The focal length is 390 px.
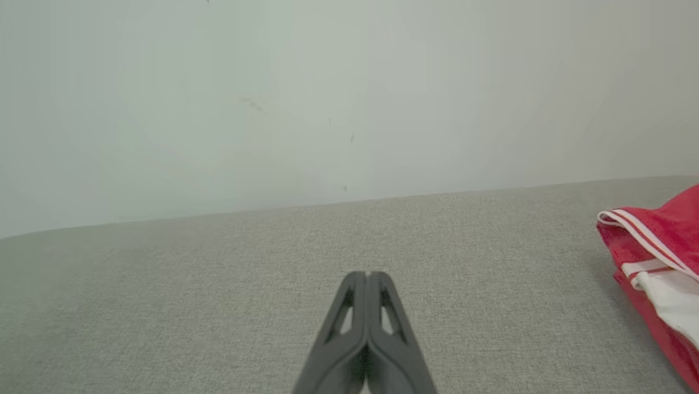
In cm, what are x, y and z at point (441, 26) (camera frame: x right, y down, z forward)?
(13.5, -25.0, 61.7)

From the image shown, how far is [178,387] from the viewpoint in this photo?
24.5cm

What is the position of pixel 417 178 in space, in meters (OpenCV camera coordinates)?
(0.120, -0.033, 0.720)

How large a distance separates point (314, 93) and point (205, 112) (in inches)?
7.79

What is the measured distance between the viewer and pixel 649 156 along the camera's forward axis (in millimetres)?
643

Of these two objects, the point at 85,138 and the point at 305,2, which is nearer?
the point at 305,2

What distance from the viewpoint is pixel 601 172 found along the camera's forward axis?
2.184 feet

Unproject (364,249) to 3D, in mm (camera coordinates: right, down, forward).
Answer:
(12, 48, 354)

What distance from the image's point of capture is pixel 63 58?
28.42 inches

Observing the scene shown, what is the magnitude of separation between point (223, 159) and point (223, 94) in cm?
11.7

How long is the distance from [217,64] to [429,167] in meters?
0.389

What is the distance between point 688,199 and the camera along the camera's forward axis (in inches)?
9.72

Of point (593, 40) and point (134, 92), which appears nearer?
point (593, 40)

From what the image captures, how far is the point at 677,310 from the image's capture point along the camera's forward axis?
194 mm

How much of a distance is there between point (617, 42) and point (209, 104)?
65.1 cm

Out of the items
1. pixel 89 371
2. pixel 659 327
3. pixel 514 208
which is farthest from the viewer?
pixel 514 208

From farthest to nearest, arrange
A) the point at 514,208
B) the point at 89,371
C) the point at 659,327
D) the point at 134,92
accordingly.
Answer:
the point at 134,92 > the point at 514,208 > the point at 89,371 > the point at 659,327

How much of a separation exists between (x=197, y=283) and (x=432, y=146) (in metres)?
0.471

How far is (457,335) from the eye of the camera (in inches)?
9.62

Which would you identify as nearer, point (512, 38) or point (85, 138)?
point (512, 38)

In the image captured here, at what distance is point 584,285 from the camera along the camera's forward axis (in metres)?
0.270

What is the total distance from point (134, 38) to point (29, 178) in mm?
401

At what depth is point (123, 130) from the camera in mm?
760
